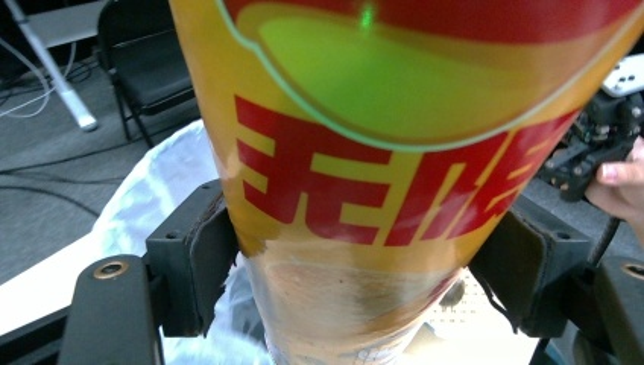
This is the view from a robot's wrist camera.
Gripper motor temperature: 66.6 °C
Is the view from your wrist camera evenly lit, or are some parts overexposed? Some parts are overexposed, with the pale surface at the bottom looking washed out.
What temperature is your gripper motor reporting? 66.6 °C
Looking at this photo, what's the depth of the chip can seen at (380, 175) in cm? 5 cm
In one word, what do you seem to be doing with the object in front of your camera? Grasping
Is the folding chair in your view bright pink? No, the chair is black.
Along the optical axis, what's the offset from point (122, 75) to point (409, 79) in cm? -118 cm
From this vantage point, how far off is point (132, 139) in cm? 158 cm
